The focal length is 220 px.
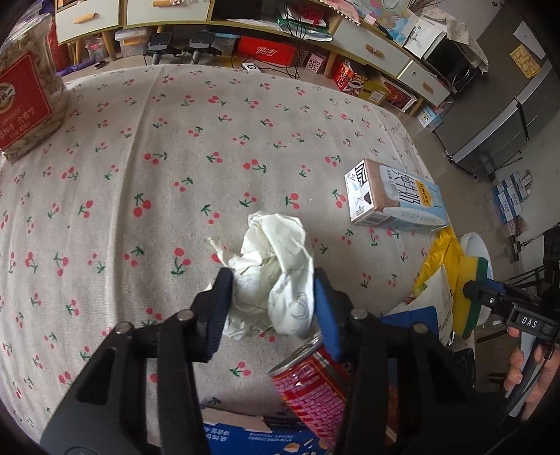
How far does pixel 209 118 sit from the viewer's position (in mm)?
185

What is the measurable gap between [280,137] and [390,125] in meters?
0.226

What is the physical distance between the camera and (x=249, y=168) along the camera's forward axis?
176mm

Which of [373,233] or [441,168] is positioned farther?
[441,168]

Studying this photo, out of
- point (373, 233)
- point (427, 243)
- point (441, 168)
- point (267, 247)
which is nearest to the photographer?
point (267, 247)

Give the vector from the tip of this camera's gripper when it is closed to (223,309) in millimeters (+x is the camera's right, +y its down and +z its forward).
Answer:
(-21, 6, -40)

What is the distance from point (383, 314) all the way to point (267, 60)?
3.668ft

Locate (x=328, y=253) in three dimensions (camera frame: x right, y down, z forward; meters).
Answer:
(0.046, 0.026, 0.168)

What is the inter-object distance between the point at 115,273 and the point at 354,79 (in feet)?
3.859

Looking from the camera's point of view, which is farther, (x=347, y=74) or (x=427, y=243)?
(x=347, y=74)

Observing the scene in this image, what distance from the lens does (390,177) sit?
0.171 metres

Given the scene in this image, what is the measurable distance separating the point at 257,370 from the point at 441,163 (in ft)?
5.039

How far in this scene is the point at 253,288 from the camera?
0.104 metres

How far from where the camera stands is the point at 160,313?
0.114 metres

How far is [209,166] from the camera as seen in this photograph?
0.166 meters

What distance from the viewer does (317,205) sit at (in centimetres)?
18.2

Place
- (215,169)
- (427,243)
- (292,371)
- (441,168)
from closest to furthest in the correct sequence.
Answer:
(292,371) < (215,169) < (427,243) < (441,168)

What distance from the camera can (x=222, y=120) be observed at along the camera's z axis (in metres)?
0.189

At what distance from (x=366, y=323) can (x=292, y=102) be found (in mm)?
242

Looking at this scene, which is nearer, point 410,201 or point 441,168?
point 410,201

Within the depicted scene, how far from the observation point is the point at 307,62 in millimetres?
916

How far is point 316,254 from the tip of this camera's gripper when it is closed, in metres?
0.050

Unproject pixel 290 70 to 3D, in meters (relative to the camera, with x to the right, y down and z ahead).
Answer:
(0.095, -0.736, 0.871)

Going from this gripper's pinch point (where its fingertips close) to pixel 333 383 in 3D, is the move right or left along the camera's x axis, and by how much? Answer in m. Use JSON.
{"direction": "right", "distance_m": 0.028}

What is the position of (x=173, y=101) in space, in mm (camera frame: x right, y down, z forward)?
(-99, -121, 180)

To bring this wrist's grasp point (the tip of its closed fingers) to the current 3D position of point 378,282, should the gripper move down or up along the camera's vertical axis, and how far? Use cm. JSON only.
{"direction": "down", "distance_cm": 2.2}

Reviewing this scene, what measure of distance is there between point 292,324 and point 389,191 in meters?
0.137
